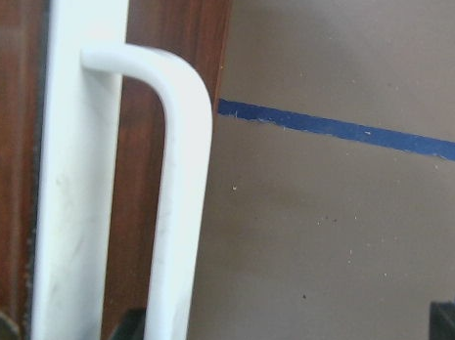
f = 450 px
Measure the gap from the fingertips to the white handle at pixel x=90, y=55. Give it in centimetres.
Close to 10.8 centimeters.
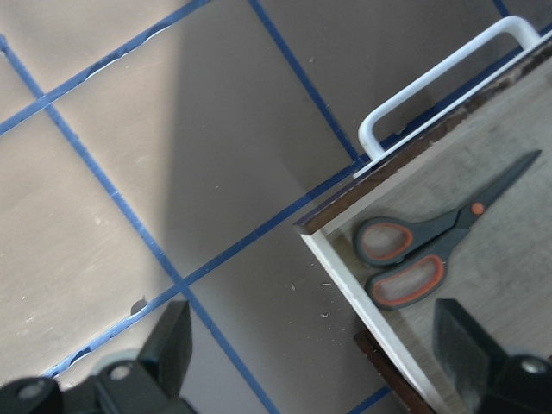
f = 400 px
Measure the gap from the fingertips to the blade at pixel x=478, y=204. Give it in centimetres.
Close to 23.6 centimeters.
